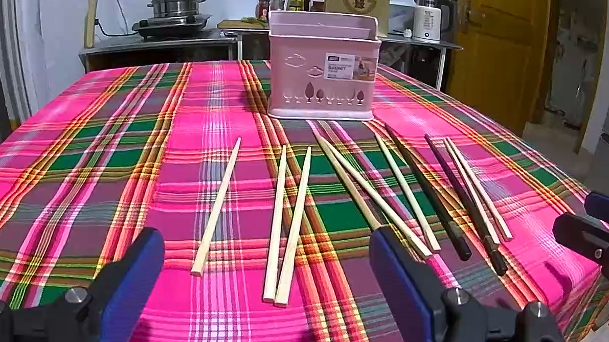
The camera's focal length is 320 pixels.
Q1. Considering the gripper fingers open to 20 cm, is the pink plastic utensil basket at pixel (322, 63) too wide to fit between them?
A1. no

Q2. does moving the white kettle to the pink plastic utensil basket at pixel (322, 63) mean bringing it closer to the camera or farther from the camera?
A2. closer

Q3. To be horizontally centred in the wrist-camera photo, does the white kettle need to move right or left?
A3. left

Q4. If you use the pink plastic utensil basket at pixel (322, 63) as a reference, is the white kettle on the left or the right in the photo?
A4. right

